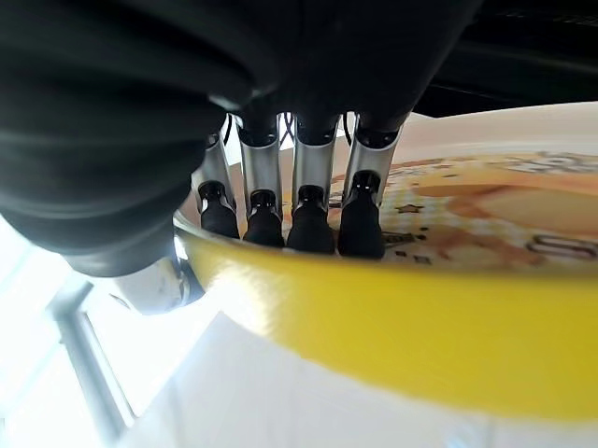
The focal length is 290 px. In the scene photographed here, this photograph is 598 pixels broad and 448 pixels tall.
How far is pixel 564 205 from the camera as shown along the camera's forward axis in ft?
0.543

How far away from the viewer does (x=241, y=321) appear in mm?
97

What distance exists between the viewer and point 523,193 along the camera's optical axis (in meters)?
0.192

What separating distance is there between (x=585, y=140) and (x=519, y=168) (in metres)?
0.075

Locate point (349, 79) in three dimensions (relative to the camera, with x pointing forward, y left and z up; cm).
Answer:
(6.4, -1.4, 3.4)

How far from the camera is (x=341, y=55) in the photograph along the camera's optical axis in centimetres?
5.5

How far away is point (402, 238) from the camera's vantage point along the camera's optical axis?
17.4 centimetres

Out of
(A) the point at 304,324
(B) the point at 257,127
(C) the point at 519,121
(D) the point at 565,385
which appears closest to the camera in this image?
(D) the point at 565,385

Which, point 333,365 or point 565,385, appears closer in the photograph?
point 565,385

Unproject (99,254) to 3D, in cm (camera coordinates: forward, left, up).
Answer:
(7.3, 4.7, -0.4)

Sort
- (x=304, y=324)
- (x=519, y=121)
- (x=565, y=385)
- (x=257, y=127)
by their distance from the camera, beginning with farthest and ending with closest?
1. (x=519, y=121)
2. (x=257, y=127)
3. (x=304, y=324)
4. (x=565, y=385)

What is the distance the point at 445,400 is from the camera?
73 mm

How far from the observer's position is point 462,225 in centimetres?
17.4

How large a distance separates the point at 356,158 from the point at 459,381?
81 millimetres

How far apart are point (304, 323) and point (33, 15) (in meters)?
0.082

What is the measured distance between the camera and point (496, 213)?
6.90 inches

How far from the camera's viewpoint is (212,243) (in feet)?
0.302

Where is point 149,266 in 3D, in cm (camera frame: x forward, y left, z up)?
(9.1, 4.2, -0.9)

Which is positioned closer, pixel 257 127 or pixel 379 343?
pixel 379 343

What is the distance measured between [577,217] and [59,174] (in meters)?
0.216

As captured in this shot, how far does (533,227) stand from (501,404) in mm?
125

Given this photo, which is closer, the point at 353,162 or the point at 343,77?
the point at 343,77

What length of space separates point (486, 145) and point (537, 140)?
1.44 inches
